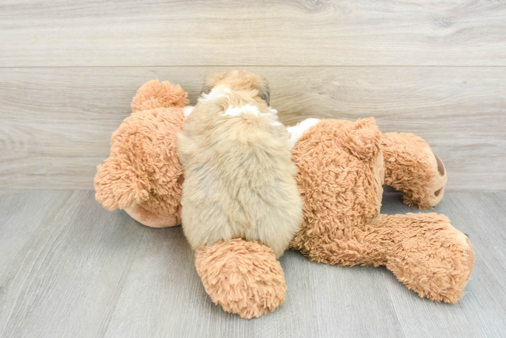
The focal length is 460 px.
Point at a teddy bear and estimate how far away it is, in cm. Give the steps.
Position in the image: (325, 197)
Opposite edges: (98, 169), (467, 239)
Span in the image = sqrt((467 - 98)^2 + (239 - 169)^2) = 376 px
Actual span: about 47.5 cm
Depth = focal length * actual span / span in the image = 460 * 47.5 / 376 = 58.1 cm
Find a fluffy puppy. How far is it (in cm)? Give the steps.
Position in the image: (237, 166)
Opposite edges: (226, 74), (246, 239)
Span in the image = sqrt((246 - 226)^2 + (239 - 74)^2) = 166 px
Actual span: about 19.7 cm
Depth = focal length * actual span / span in the image = 460 * 19.7 / 166 = 54.6 cm
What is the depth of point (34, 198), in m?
0.768
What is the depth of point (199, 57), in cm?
66.6
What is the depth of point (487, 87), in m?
0.682
